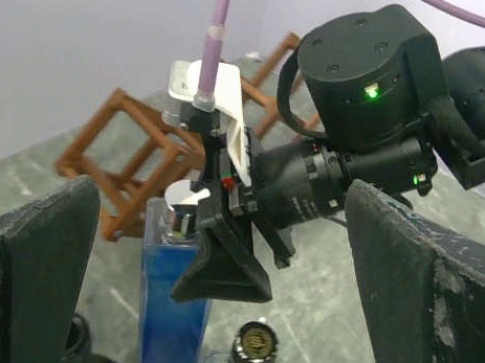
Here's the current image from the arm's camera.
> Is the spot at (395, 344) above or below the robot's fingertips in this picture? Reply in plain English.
In the picture, the spot at (395, 344) is below the robot's fingertips.
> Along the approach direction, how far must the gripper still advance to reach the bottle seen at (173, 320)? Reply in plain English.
0.031 m forward.
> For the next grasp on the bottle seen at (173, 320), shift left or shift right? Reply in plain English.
The answer is left.
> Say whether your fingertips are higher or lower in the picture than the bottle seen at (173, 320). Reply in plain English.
The fingertips are higher in the picture.
